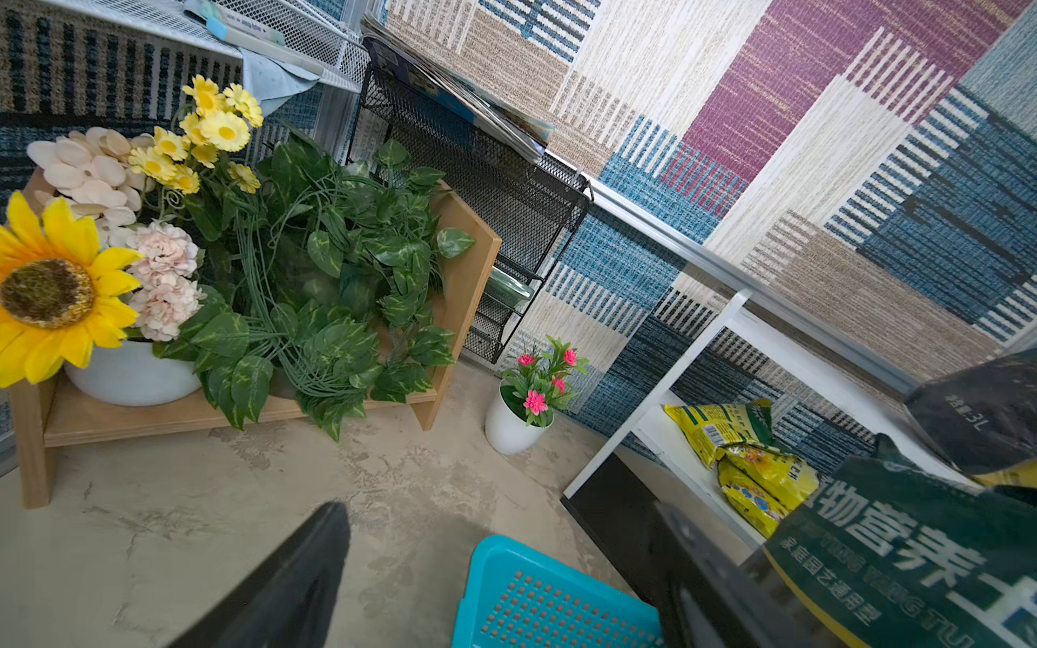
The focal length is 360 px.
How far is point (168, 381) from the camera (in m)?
0.306
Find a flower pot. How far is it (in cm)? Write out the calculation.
Location: (513, 437)
Edge pixels: (488, 410), (533, 444)
Size in the image = √((533 − 488)² + (444 − 410)²) = 56 px
True size ≈ 8.4 cm
Distance = focal length × true size ÷ size in the image = 360 × 8.4 ÷ 56 = 54.0 cm
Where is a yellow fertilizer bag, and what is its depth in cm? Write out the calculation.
Location: (714, 426)
Edge pixels: (685, 436), (770, 430)
Size in the image = √((770 − 685)² + (436 − 430)²) = 85 px
True size ≈ 11.5 cm
Distance = focal length × true size ÷ size in the image = 360 × 11.5 ÷ 85 = 48.7 cm
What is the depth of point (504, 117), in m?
0.412
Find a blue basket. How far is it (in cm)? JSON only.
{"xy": [531, 603], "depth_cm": 33.9}
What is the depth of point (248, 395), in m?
0.288
